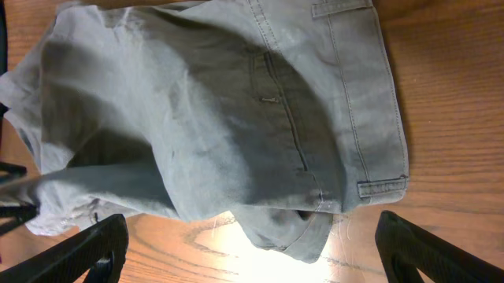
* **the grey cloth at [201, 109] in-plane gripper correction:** left 33 mm, then up 16 mm
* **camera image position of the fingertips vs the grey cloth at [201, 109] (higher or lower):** lower
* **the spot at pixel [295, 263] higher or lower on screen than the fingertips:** lower
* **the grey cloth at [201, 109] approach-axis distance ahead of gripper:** 99 mm
